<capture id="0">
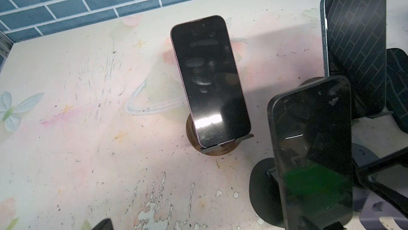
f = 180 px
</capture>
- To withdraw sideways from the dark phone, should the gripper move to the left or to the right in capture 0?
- left
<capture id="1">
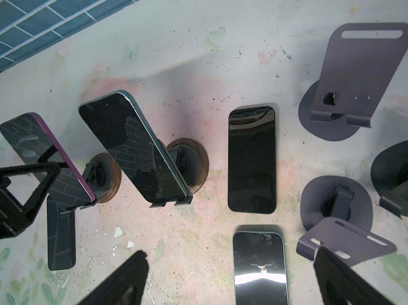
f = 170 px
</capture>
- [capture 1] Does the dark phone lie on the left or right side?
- left
